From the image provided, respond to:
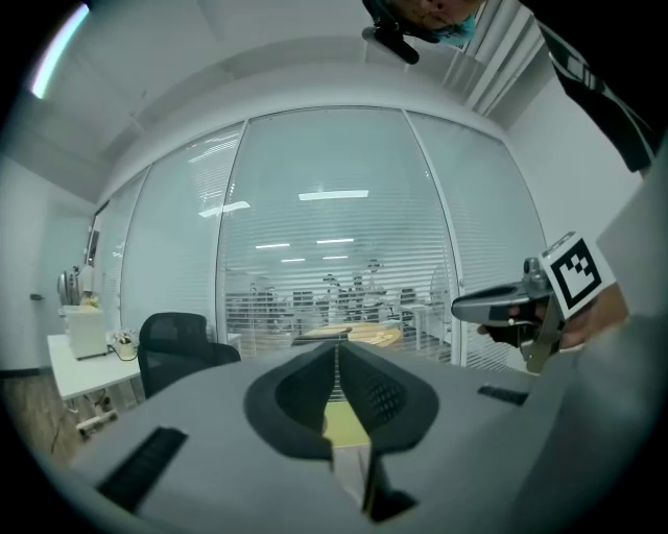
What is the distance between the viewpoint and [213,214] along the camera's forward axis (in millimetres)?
663

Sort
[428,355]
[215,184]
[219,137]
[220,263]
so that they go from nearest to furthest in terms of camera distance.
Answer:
[428,355] < [220,263] < [215,184] < [219,137]

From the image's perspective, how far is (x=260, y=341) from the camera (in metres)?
0.592

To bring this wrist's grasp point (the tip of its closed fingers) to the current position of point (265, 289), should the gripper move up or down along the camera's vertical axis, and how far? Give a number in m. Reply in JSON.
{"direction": "down", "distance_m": 0.044}

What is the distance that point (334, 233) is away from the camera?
646 millimetres

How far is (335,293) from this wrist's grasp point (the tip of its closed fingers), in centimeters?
50.4

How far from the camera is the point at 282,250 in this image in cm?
64.0

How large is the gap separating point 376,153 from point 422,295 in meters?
0.739

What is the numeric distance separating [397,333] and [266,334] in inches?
21.00

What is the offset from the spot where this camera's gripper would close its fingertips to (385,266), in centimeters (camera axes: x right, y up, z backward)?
(19.7, 5.2, -50.8)

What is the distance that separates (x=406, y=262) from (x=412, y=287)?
106 millimetres

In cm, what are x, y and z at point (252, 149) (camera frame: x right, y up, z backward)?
(-48.8, 68.9, -73.9)

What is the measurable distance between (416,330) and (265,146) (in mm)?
1221

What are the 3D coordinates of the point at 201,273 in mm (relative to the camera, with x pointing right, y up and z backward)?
(-629, -37, -615)

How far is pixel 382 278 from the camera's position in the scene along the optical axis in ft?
2.006

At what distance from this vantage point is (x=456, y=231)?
0.625 meters

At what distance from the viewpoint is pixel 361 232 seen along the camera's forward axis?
2.110ft

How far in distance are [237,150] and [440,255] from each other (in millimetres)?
1245

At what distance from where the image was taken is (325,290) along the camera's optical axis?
2.014 feet

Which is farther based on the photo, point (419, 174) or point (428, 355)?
point (419, 174)

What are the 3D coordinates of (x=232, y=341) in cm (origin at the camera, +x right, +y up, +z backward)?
(-45.6, -33.7, -58.8)

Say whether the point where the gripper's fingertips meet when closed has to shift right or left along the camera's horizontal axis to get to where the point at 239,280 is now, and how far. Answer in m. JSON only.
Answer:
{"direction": "left", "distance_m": 0.423}

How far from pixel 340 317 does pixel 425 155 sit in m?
0.955

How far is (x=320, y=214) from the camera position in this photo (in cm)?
66.0

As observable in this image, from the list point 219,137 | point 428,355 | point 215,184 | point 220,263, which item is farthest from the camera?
point 219,137

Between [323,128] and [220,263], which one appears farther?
[323,128]

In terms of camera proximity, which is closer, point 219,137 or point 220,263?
point 220,263
